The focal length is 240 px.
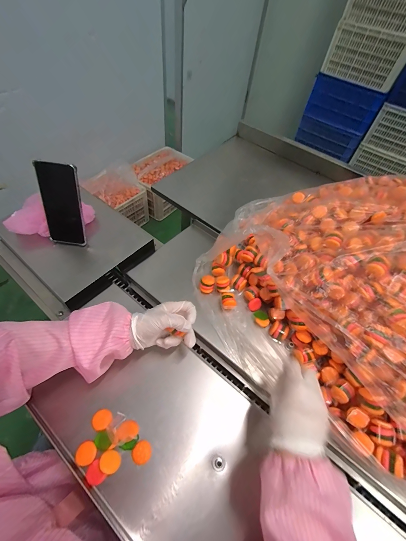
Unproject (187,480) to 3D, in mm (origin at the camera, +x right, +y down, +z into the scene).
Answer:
(-24, 327, 373)

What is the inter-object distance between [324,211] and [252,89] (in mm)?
2163

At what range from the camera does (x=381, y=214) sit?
46.8 centimetres

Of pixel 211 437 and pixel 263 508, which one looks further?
pixel 211 437

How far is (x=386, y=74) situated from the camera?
1.46m

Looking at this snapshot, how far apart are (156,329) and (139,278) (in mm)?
214

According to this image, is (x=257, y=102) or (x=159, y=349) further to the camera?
(x=257, y=102)

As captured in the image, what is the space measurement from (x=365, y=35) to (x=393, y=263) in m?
1.81

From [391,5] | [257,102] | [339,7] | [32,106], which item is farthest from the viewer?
[257,102]

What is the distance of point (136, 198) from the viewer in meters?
1.50

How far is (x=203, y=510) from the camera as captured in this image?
35.7 cm

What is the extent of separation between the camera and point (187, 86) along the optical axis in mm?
1726

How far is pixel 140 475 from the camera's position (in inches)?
14.64

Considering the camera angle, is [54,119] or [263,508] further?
[54,119]

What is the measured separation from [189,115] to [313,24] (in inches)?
40.37

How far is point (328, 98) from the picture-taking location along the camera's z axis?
67.16 inches

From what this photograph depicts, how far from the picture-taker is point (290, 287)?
1.441 feet

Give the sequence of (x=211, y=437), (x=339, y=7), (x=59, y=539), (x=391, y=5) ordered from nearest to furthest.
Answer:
(x=59, y=539), (x=211, y=437), (x=391, y=5), (x=339, y=7)

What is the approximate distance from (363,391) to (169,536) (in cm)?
35.3

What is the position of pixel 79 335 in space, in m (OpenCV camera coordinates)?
(-0.176, 0.093, 0.341)

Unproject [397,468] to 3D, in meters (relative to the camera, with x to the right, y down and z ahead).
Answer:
(0.254, 0.258, 0.312)

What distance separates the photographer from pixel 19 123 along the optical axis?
92.5 centimetres

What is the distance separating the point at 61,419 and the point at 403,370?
51.4 centimetres
